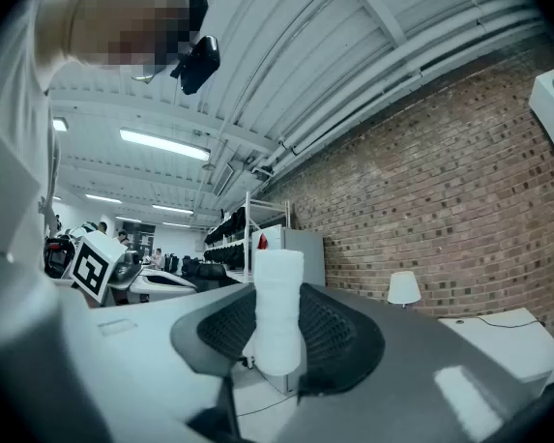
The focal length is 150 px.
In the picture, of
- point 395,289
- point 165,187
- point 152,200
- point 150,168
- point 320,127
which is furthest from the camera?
point 152,200

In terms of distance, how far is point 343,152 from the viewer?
4.422 ft

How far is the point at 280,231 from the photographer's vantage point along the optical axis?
1.13 m

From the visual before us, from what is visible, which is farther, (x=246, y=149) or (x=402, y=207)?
(x=246, y=149)

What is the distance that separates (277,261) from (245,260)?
4.784 feet

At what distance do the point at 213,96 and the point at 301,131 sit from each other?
3.451ft

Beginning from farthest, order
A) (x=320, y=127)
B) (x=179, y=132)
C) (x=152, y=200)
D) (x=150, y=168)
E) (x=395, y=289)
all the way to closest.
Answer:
(x=152, y=200) → (x=150, y=168) → (x=179, y=132) → (x=320, y=127) → (x=395, y=289)

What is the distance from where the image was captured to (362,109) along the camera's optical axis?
989 millimetres

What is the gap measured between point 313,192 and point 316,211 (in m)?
0.23

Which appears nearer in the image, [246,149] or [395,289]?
[395,289]

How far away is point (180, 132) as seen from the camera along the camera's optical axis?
5.421ft

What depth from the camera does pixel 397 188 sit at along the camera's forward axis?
902 millimetres

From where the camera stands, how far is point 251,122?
1622mm

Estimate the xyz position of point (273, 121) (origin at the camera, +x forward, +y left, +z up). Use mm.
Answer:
(1610, 53, 1260)

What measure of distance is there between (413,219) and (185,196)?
15.656ft

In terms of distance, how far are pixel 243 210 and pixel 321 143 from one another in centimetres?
121.8

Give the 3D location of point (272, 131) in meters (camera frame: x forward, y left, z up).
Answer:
(1.767, 0.069, 1.219)

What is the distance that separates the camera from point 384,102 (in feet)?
2.94

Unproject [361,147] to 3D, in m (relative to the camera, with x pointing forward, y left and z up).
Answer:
(1.180, -0.805, 0.702)

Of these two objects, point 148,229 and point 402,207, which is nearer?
point 402,207

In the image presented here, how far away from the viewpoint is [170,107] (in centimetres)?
117.9

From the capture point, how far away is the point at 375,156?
1.06m

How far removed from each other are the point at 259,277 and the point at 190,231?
17.621 ft
